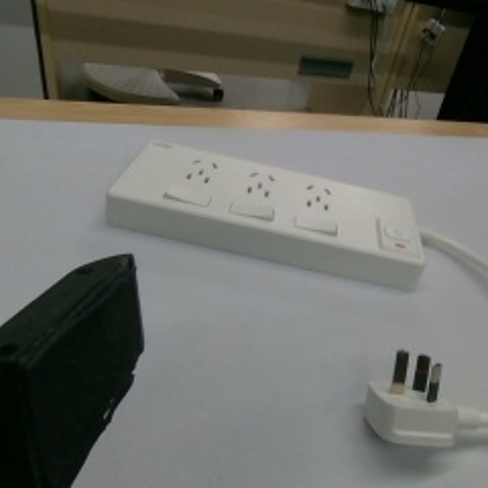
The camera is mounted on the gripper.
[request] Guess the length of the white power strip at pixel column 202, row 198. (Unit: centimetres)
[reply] 21.2
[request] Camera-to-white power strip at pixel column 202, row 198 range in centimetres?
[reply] 29.4
